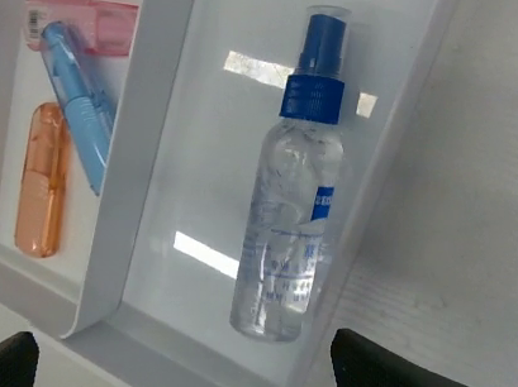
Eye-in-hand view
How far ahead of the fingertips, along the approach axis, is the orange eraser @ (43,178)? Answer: 13.0 centimeters.
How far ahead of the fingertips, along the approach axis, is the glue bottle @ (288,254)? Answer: 5.1 centimeters.
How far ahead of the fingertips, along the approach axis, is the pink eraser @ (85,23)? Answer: 16.0 centimeters.
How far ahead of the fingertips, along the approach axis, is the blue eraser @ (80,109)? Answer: 13.2 centimeters.
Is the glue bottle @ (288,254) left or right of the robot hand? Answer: Right.
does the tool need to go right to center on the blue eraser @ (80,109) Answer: Nope.
